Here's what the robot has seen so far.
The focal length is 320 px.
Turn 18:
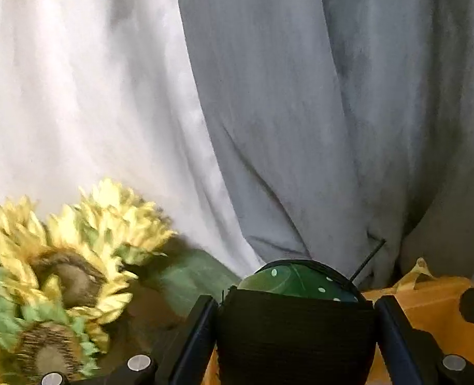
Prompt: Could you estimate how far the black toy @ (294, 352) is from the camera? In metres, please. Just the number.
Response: 0.082

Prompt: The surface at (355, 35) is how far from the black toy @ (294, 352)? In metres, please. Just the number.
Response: 0.267

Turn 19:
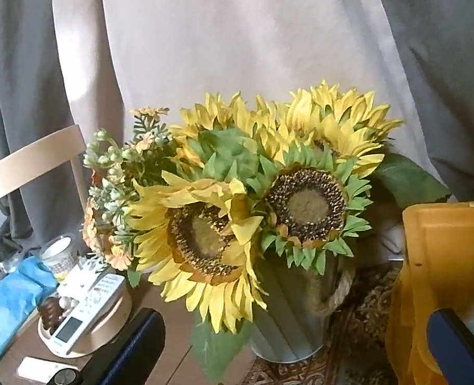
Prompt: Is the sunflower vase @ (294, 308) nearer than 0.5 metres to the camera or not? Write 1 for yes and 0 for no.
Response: 1

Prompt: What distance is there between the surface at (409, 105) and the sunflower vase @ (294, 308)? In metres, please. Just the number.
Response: 0.295

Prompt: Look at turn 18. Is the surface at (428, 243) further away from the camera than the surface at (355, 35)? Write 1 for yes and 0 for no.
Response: 1

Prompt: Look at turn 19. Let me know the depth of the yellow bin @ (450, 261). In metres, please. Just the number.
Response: 0.261

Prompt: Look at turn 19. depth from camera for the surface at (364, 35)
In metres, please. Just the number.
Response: 0.296

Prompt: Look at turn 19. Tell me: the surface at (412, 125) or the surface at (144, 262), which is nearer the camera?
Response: surface at (144, 262)

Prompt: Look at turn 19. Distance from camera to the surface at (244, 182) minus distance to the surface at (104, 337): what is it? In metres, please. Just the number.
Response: -0.224

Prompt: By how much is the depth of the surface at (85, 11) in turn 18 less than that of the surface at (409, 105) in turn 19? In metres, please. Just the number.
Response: 0.111

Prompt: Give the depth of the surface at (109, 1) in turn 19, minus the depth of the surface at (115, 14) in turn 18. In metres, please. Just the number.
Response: 0.116

